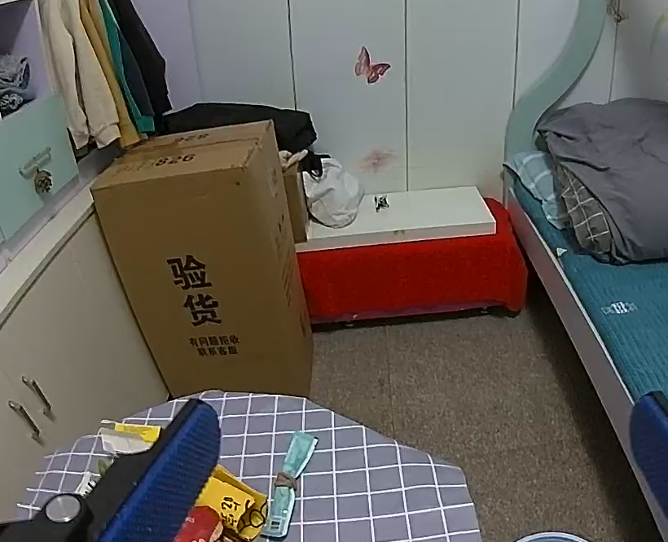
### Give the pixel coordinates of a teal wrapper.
[288, 481]

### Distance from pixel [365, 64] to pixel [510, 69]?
0.53 m.

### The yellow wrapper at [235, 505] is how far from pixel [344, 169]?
1.43 m.

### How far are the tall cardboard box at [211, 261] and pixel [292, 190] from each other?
0.45 m.

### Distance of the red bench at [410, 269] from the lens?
1.67 m.

